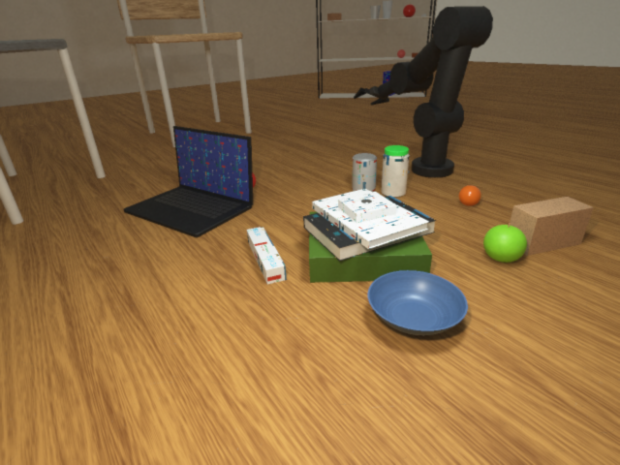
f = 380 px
Estimate how far from the lens the surface at (517,379) is.

55.1 centimetres.

Report the depth value at the laptop at (203,183).

119.9 centimetres.

How far does the book at (373,227) sit from the laptop at (203,183)?

65.5 centimetres.

Relative to the camera, is the box at (551,223) nearer than the surface at (379,458)? Return a boolean.

False

What's the distance from my viewpoint to the surface at (334,368)?

58.0 centimetres.

